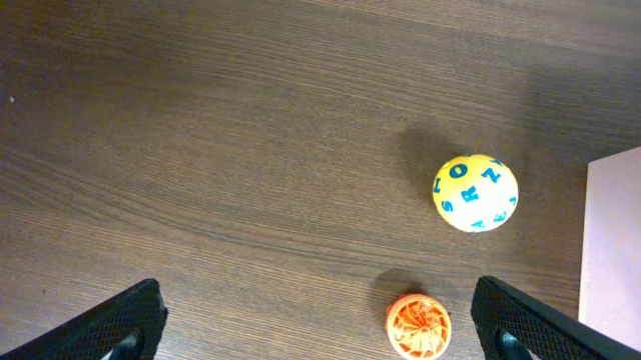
### If the robot shifts sideways to the camera's right, does it go away from or toward the orange ridged disc?
toward

### Would panning the wrist camera slightly left bring the orange ridged disc nearer the image centre?
no

